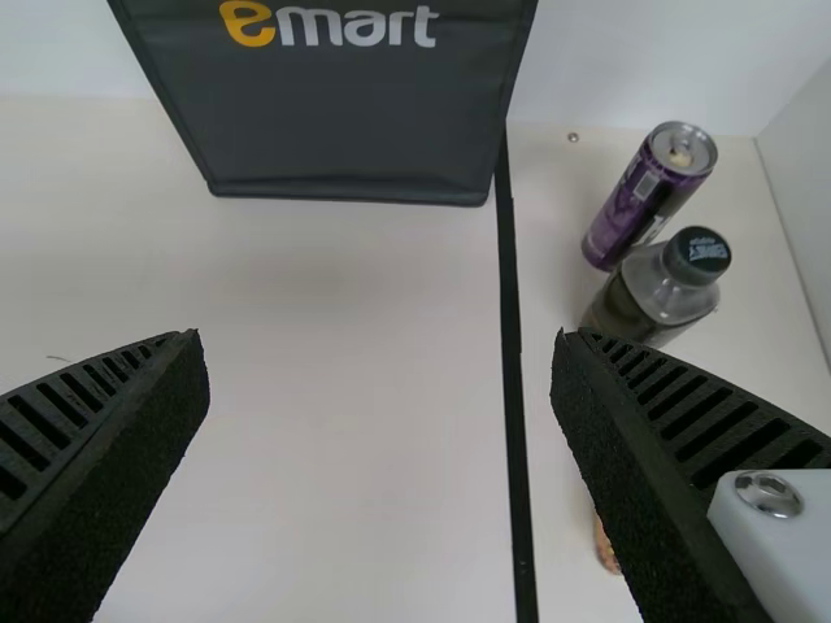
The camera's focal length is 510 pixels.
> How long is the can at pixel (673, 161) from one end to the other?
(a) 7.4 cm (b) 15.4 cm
b
